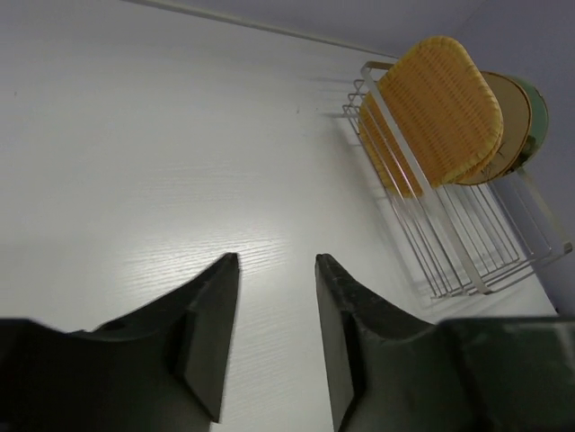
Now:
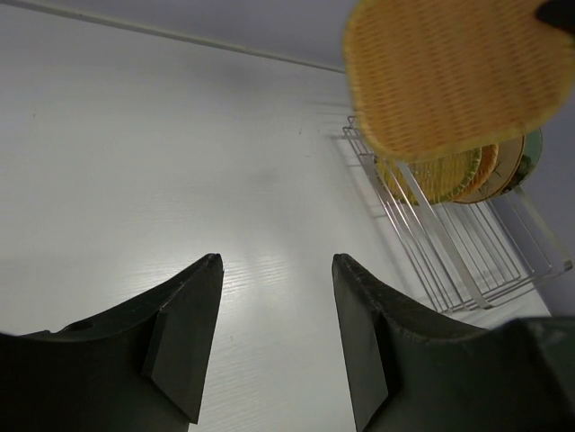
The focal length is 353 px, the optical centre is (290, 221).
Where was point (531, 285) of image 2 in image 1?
[530, 268]
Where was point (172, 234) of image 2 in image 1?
[167, 219]
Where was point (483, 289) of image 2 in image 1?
[482, 271]
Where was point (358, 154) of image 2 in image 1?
[358, 133]
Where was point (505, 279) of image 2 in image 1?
[504, 261]
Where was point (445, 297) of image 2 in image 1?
[444, 280]
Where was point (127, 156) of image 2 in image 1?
[118, 137]
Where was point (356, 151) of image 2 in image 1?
[355, 130]
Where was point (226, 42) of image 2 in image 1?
[221, 15]
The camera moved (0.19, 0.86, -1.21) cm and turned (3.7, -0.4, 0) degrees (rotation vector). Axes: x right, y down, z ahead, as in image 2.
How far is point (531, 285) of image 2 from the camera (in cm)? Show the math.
In image 1: (530, 268)
Lens distortion: small
With the camera's turn undone = (530, 268) rotated by (-3.7, 0.4, 0) degrees = (536, 292)
Disparity in y = 292 − 285 = 7 px, too small to triangulate
Depth ≈ 73.1 cm
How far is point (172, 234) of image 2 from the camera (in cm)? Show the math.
In image 1: (167, 219)
Lens distortion: small
With the camera's turn undone = (167, 219) rotated by (-3.7, 0.4, 0) degrees = (170, 242)
Disparity in y = 242 − 234 = 8 px, too small to triangulate
Depth ≈ 41.5 cm
